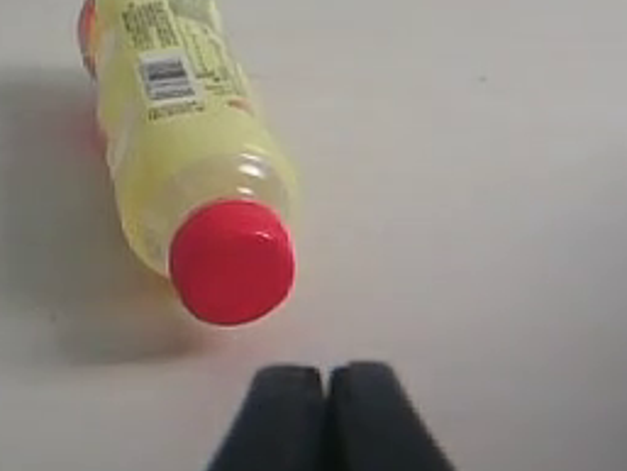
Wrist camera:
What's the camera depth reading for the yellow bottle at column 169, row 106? approximately 420 mm
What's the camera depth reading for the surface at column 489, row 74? approximately 572 mm
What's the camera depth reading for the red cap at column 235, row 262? approximately 377 mm
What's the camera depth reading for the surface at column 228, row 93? approximately 432 mm
